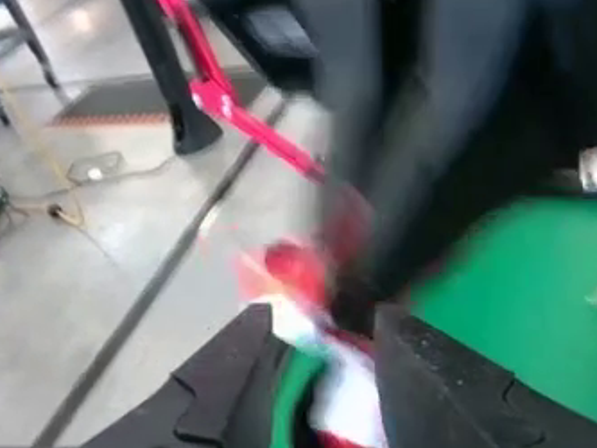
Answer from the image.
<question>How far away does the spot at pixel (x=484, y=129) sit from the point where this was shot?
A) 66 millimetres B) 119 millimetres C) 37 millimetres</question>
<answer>B) 119 millimetres</answer>
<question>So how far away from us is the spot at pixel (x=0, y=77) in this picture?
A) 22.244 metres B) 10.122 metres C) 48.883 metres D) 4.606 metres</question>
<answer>D) 4.606 metres</answer>
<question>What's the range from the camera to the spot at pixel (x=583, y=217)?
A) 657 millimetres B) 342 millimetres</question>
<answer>A) 657 millimetres</answer>
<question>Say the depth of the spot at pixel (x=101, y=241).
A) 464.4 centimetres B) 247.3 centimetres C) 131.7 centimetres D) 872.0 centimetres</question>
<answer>B) 247.3 centimetres</answer>
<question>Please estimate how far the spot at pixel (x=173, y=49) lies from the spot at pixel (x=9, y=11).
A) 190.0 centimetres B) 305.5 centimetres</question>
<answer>A) 190.0 centimetres</answer>
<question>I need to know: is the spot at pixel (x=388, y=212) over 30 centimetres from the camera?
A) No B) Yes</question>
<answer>A) No</answer>
